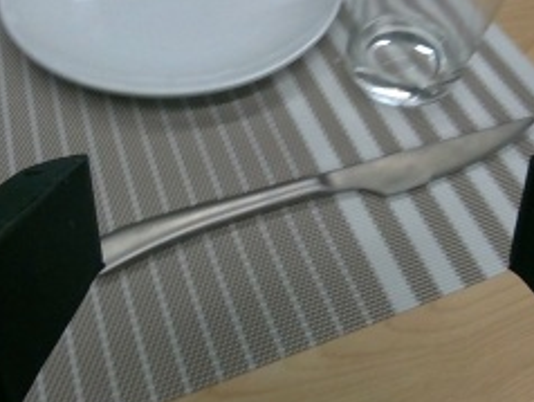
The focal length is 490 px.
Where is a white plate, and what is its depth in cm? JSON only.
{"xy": [158, 10], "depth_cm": 29.2}
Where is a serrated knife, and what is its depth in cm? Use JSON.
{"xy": [404, 169], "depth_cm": 23.4}
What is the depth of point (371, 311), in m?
0.201
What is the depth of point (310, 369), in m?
0.188
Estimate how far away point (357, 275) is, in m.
0.209
